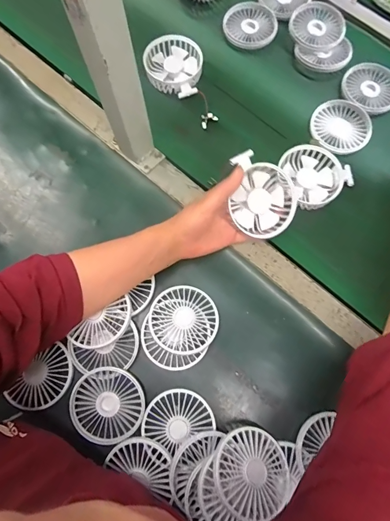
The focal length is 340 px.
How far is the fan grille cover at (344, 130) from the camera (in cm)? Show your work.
Endpoints: (309, 127), (372, 127)
Physical size ≈ 9.7 cm
Apparent size = 372 - 309 = 63 px
Distance = focal length × physical size / apparent size = 340 × 9.7 / 63 = 52.3 cm
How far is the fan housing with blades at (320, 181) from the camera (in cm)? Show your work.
Endpoints: (296, 145), (327, 204)
Physical size ≈ 9.5 cm
Apparent size = √((327 - 296)² + (204 - 145)²) = 67 px
Distance = focal length × physical size / apparent size = 340 × 9.5 / 67 = 48.2 cm
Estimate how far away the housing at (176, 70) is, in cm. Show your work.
Endpoints: (179, 35), (179, 99)
Physical size ≈ 10.1 cm
Apparent size = 99 - 35 = 64 px
Distance = focal length × physical size / apparent size = 340 × 10.1 / 64 = 53.7 cm
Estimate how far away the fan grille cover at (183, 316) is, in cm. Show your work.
Endpoints: (148, 320), (219, 320)
Physical size ≈ 9.1 cm
Apparent size = 219 - 148 = 71 px
Distance = focal length × physical size / apparent size = 340 × 9.1 / 71 = 43.6 cm
